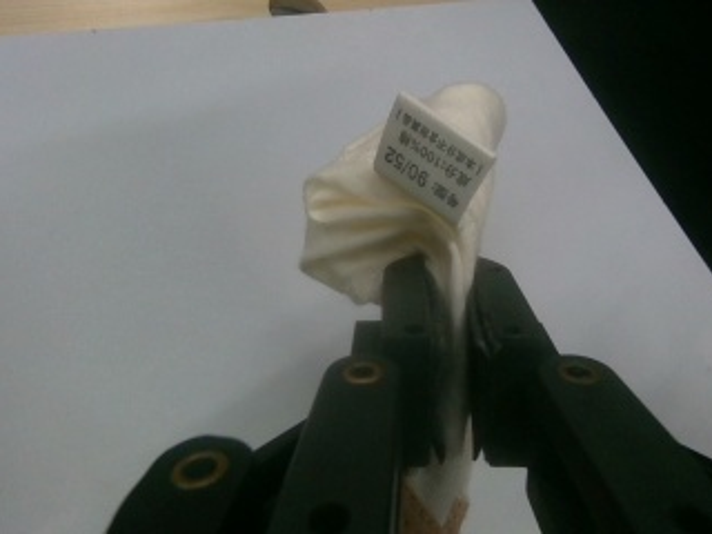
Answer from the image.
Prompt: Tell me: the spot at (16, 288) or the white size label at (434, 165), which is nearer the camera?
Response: the white size label at (434, 165)

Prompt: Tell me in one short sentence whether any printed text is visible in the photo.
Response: Yes, there is printed text on a small white tag.

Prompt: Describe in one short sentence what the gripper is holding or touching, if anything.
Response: The gripper is holding a piece of cream-coloured fabric.

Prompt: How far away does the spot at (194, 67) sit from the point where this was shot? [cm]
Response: 30.3 cm

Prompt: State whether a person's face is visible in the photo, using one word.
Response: No

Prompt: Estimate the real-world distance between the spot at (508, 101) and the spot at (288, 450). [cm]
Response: 39.9 cm

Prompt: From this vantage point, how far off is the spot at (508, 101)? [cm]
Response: 40.3 cm

